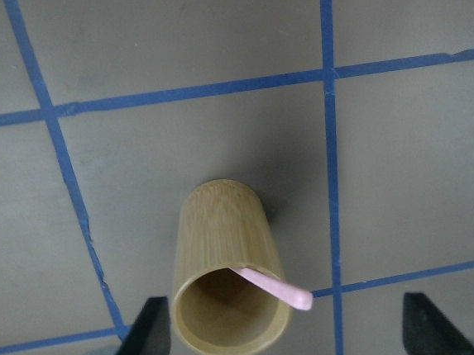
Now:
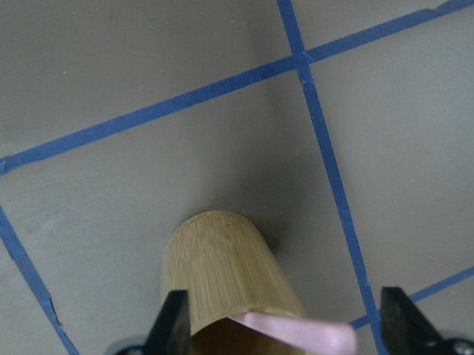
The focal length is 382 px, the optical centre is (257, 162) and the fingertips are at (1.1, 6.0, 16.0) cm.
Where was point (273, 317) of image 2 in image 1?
[263, 275]
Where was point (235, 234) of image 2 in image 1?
[243, 204]
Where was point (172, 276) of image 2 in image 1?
[191, 227]
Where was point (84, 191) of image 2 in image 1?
[131, 142]
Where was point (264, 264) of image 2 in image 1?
[262, 233]
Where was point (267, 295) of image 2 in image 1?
[261, 258]
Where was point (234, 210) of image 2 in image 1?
[245, 183]
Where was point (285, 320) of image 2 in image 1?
[272, 280]
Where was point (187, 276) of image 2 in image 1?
[203, 230]
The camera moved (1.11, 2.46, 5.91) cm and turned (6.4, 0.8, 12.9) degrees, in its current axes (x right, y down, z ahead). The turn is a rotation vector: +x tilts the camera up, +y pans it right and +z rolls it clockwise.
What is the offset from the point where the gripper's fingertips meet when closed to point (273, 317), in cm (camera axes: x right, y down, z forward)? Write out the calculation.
Match in image 1: (263, 275)
Lens distortion: small
Corrected for the turn = (263, 275) rotated by (-6.4, -0.8, -12.9) degrees = (289, 319)
Disparity in x = 289 - 273 = 16 px
Pixels from centre = 289 - 257 = 32 px
Depth = (focal length · move right - pixels from centre · move ahead) / disparity = (382 · 1.11 - 32 · 5.91) / 16 = (424.02 - 189.12) / 16 = 234.9 / 16 = 14.7 cm
Right of the camera = (x - centre x) · depth / focal length = (273 - 257) · 14.7 / 382 = 0.6 cm
Down from the camera = (y - centre y) · depth / focal length = (317 - 162) · 14.7 / 382 = 6.0 cm
From the fingertips = (right, down, depth) - fingertips = (0.6, 6.0, 14.7) - (1.1, 6.0, 16.0) = (-0.5, 0.0, -1.3) cm
Would the fingertips close on that exact spot? yes
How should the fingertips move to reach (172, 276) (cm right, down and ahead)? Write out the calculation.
Match in image 1: (191, 227)
Lens distortion: small
Corrected for the turn = (191, 227) rotated by (-6.4, -0.8, -12.9) degrees = (205, 286)
Disparity in x = 205 - 172 = 33 px
Pixels from centre = 205 - 257 = -52 px
Depth = (focal length · move right - pixels from centre · move ahead) / disparity = (382 · 1.11 - (-52) · 5.91) / 33 = (424.02 - (-307.32)) / 33 = 731.34 / 33 = 22.2 cm
Right of the camera = (x - centre x) · depth / focal length = (172 - 257) · 22.2 / 382 = -4.9 cm
Down from the camera = (y - centre y) · depth / focal length = (276 - 162) · 22.2 / 382 = 6.6 cm
From the fingertips = (right, down, depth) - fingertips = (-4.9, 6.6, 22.2) - (1.1, 6.0, 16.0) = (-6.0, 0.6, 6.2) cm
Would the fingertips close on that exact spot? no
